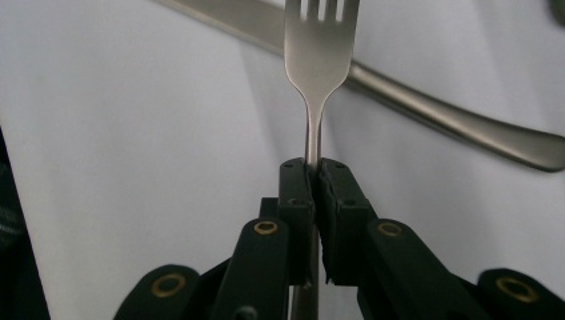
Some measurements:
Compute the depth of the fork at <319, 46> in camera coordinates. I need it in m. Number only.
0.099
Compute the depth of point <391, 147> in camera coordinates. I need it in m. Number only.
0.133
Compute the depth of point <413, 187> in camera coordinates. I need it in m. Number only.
0.132
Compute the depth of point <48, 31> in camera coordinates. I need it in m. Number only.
0.135
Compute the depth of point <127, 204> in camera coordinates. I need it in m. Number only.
0.130
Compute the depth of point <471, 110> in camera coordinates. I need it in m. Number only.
0.134
